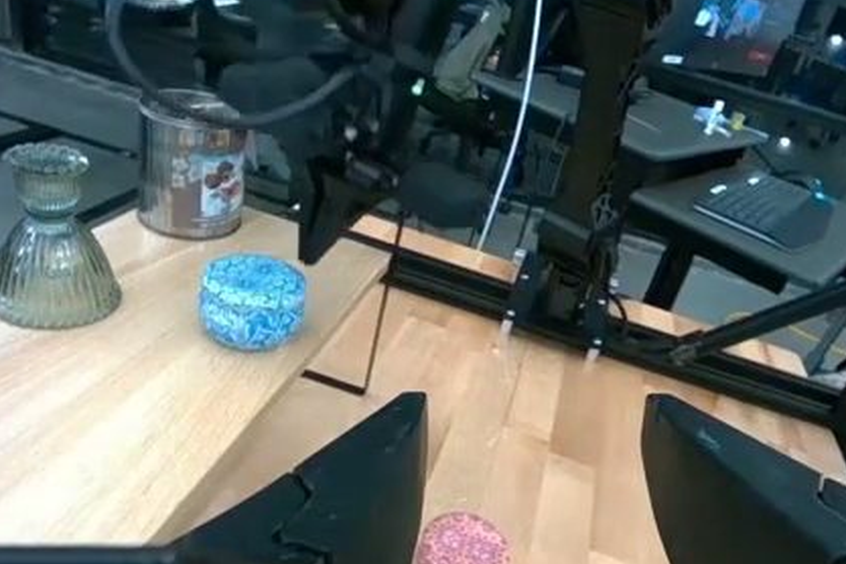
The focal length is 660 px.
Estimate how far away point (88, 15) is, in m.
1.970
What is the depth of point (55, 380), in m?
0.338
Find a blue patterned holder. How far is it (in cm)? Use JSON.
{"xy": [252, 283], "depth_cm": 39.0}
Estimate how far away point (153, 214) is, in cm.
48.6
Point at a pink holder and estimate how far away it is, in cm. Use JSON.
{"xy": [463, 556], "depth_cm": 44.0}
